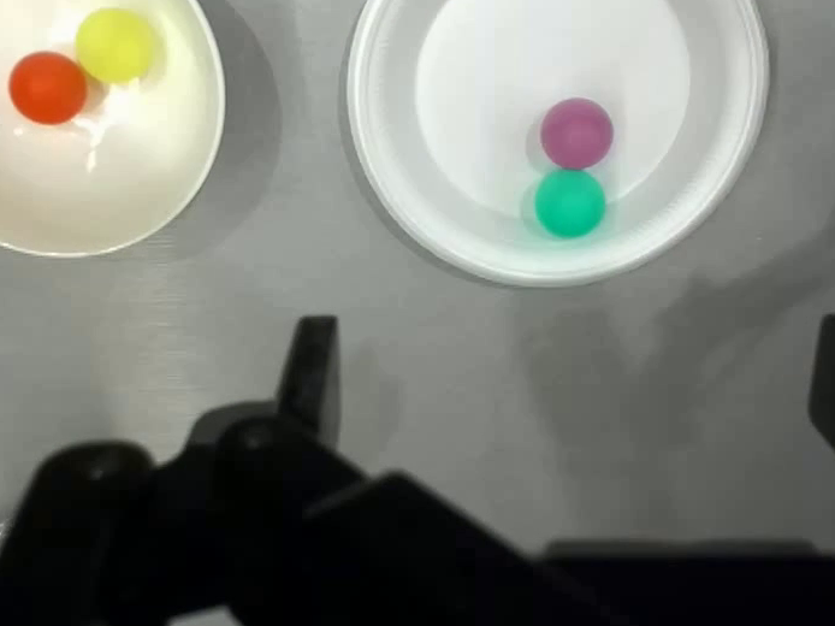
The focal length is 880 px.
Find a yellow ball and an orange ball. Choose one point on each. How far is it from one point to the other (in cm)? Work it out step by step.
Yellow ball: pixel (117, 43), depth ~ 46.3 cm
Orange ball: pixel (48, 87), depth ~ 47.2 cm
Difference in the image plane ~ 4.5 cm
Depth difference = 47.2 - 46.3 = 0.9 cm
Total distance = sqrt(difference in the image plane**2 + depth difference**2) = sqrt(4.5**2 + 0.9**2) = 4.6 cm
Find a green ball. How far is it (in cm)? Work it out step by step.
Location: (569, 204)
Edges: (532, 204), (606, 204)
Apparent size = 606 - 532 = 74 px
Real size ~ 4.1 cm
Depth = focal length * real size / apparent size = 880 * 4.1 / 74 = 48.8 cm
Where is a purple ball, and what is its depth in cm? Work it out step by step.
Location: (576, 133)
Edges: (539, 133), (613, 133)
Apparent size = 613 - 539 = 74 px
Real size ~ 3.9 cm
Depth = focal length * real size / apparent size = 880 * 3.9 / 74 = 46.4 cm
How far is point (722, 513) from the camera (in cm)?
59.9
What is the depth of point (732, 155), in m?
0.490
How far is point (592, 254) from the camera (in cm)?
51.6
